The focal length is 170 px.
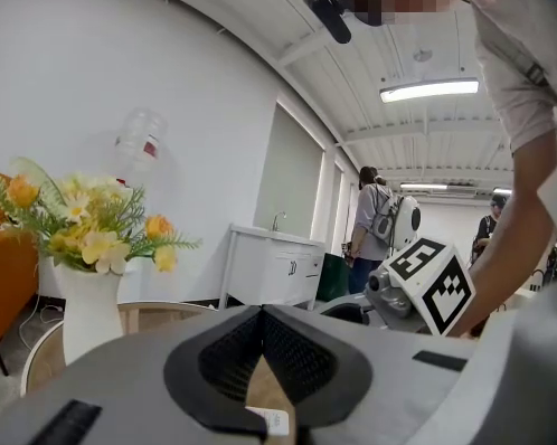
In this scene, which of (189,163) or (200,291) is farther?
(200,291)

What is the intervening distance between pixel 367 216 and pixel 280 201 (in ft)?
3.678

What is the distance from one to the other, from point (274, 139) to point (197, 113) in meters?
1.073

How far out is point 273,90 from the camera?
1.814m

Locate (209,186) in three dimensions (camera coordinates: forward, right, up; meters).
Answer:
(1.338, -0.581, 0.311)

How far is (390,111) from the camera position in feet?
7.066

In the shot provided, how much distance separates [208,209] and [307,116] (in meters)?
2.130

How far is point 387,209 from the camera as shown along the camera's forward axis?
1.306 metres

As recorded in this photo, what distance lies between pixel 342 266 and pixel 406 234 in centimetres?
104.2

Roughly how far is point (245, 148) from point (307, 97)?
134.7cm

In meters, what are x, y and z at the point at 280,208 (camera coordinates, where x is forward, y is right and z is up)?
(2.194, 0.023, 0.182)

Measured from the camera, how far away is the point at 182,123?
1.092m

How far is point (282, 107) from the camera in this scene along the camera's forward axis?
2125mm

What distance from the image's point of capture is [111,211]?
0.423ft

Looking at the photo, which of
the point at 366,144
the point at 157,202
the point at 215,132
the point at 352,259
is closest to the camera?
the point at 157,202

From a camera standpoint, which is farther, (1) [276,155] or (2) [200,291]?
(1) [276,155]

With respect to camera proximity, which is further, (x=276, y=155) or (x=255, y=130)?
(x=276, y=155)

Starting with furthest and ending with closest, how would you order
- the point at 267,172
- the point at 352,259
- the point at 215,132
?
the point at 267,172 → the point at 352,259 → the point at 215,132

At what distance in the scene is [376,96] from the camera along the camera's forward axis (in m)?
1.972

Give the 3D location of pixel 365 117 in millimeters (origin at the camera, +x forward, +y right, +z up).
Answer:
(2457, 1502, 1750)

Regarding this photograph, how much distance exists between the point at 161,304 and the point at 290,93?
271.6 centimetres

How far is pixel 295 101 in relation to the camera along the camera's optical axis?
215.2 cm

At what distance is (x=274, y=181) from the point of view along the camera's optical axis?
207.7 centimetres
